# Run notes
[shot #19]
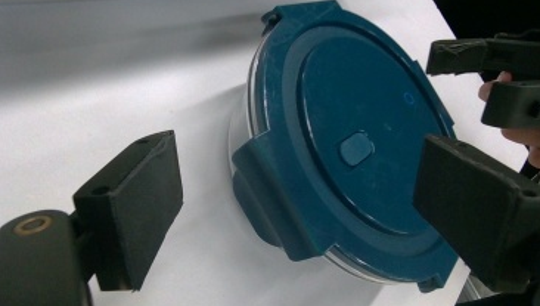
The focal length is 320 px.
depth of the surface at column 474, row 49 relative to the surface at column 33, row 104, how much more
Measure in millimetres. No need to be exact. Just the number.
77

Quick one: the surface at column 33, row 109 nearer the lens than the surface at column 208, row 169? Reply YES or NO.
YES

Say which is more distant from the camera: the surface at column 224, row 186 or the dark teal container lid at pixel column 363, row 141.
surface at column 224, row 186

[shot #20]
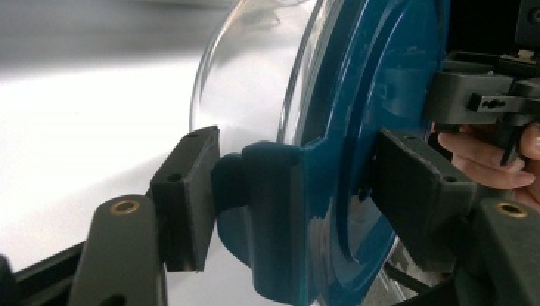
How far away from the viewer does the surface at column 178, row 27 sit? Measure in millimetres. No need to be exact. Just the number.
253

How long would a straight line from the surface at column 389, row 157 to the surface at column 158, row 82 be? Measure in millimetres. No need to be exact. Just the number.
173

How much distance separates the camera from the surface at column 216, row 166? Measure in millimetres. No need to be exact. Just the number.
98

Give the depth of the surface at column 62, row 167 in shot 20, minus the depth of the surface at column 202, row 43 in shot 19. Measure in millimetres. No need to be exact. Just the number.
-43

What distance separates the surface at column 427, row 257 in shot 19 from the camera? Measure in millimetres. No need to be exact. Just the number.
143

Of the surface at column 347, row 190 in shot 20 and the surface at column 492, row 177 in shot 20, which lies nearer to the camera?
surface at column 347, row 190 in shot 20

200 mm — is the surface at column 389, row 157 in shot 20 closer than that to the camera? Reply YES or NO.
YES

